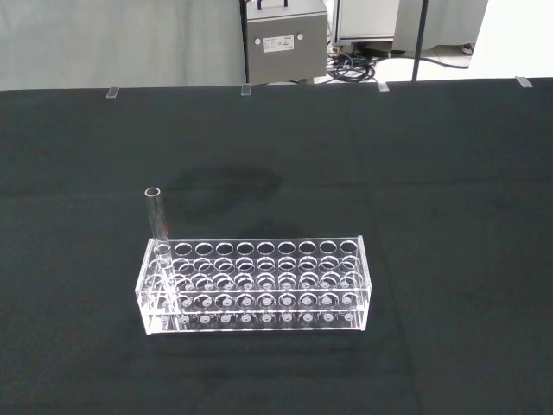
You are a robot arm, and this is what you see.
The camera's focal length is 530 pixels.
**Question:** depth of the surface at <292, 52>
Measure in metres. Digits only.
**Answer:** 2.249

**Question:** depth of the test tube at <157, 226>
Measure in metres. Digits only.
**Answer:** 0.586

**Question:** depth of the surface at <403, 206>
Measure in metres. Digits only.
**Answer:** 0.775

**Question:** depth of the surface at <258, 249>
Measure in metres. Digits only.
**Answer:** 0.620

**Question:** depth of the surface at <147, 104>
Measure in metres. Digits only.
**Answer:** 1.018

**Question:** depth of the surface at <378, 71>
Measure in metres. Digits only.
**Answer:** 2.672

